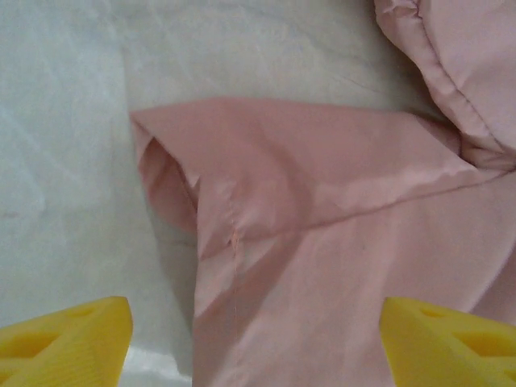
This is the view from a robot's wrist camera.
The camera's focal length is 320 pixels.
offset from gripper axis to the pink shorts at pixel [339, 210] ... 0.037 m to the right; 0.005 m up
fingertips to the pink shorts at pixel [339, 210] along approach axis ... 0.054 m
